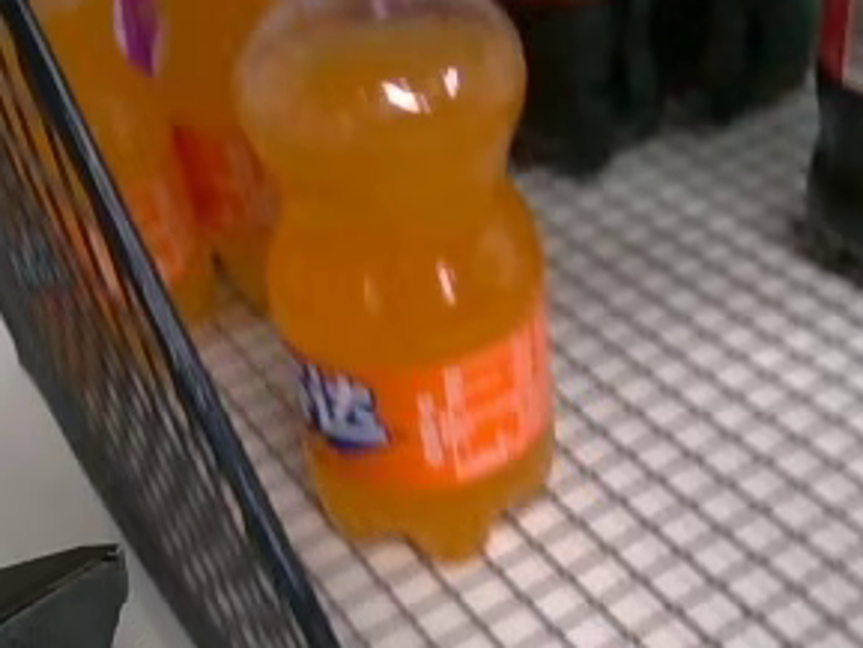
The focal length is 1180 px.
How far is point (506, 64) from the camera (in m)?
0.223
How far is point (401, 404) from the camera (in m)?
0.251
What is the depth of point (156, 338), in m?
0.140
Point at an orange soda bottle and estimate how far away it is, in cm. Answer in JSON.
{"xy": [383, 79], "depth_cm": 21.3}
